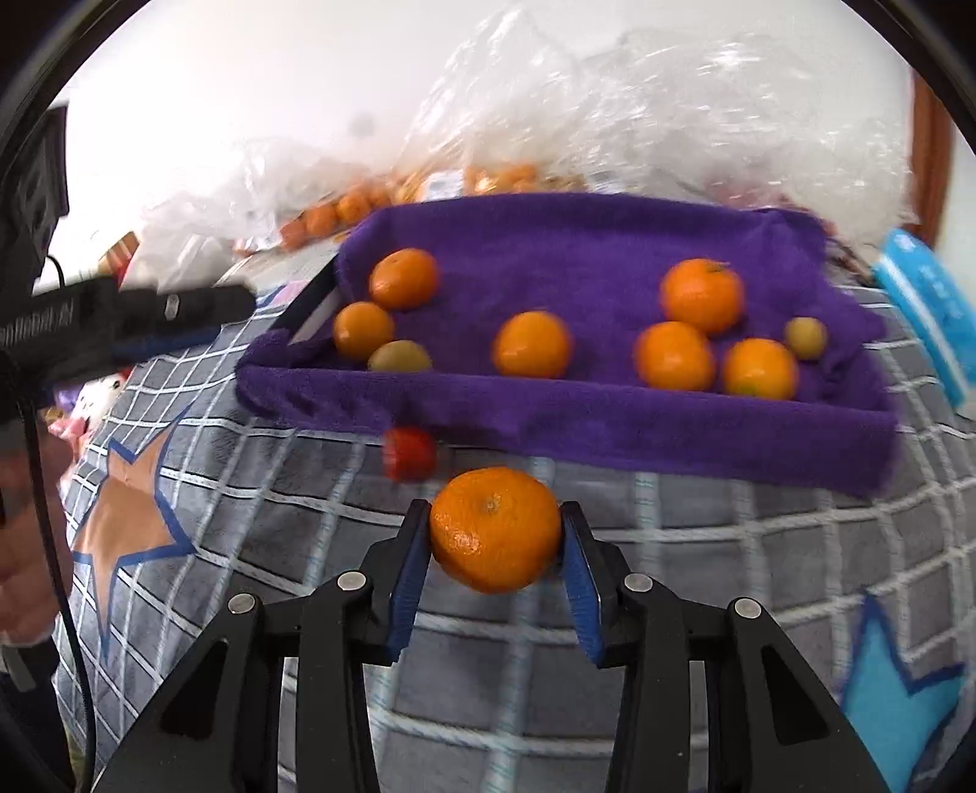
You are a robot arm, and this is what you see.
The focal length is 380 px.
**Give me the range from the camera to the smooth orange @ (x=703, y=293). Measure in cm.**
~15.7 centimeters

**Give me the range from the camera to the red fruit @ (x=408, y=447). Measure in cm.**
~13.9 centimeters

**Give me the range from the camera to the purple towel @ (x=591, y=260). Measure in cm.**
~23.3 centimeters

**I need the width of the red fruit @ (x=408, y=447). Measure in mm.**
~21 millimeters

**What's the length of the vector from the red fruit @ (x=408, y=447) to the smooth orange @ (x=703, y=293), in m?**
~0.153 meters

